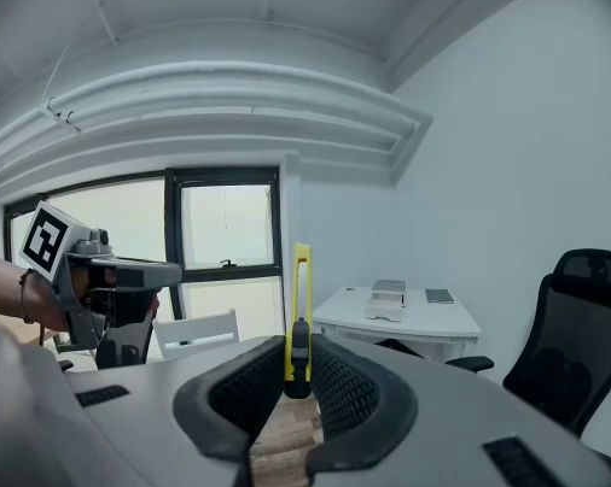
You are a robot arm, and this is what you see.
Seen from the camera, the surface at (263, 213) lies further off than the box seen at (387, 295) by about 57 centimetres.
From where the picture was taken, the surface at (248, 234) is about 151 centimetres away.
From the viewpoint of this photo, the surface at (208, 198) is 139 centimetres away.
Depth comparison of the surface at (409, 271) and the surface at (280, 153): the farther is the surface at (409, 271).
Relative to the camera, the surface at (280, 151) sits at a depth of 124 centimetres.
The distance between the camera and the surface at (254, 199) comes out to 151 centimetres.
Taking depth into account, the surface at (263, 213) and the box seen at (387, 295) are 115 centimetres apart.
